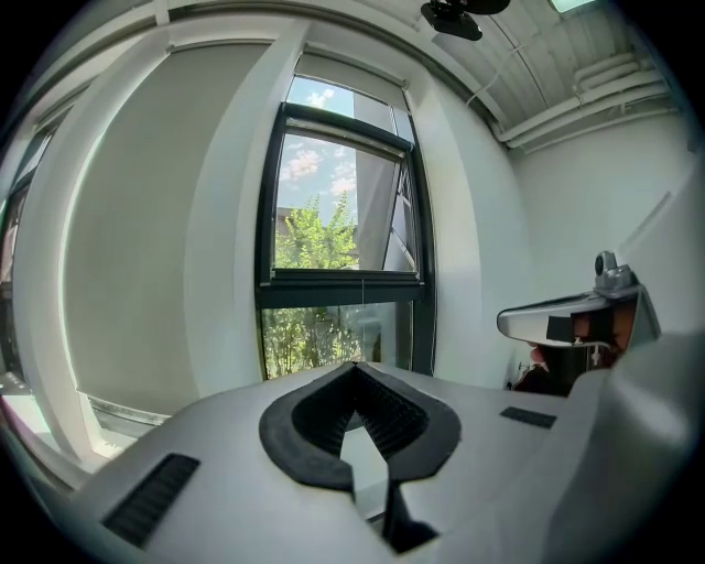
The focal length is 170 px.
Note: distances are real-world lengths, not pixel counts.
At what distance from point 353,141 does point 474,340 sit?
1.09 m

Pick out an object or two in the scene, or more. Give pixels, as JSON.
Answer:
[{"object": "tall black-framed window", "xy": [340, 249]}]

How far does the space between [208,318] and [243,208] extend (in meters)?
0.23

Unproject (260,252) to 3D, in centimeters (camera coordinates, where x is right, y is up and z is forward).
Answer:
(-30.7, 9.6, 50.3)

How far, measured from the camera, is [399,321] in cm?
97.6

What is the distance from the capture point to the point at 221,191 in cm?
24.2

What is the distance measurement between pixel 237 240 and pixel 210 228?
0.05m

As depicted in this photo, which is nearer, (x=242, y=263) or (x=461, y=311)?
(x=242, y=263)

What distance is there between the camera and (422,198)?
77.8 centimetres

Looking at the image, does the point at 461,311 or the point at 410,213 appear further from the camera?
the point at 410,213

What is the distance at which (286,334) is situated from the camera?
2.225 feet

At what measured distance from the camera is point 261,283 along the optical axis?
50.7 cm

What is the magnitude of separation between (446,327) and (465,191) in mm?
616

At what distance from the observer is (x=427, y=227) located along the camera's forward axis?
0.77 meters

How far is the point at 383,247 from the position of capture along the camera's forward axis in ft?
3.31

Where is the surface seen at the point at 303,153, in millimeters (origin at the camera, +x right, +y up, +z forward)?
(-257, 654, 709)

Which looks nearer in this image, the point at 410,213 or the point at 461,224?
the point at 461,224

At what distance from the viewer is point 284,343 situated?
67.2 centimetres
